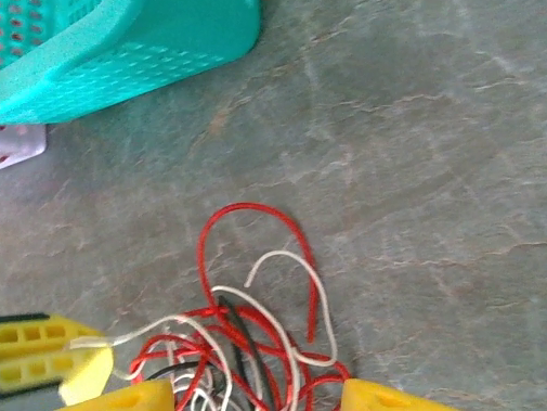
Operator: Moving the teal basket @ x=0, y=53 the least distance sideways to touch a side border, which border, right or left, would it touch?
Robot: left
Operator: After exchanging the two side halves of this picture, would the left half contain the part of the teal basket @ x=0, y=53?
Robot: no
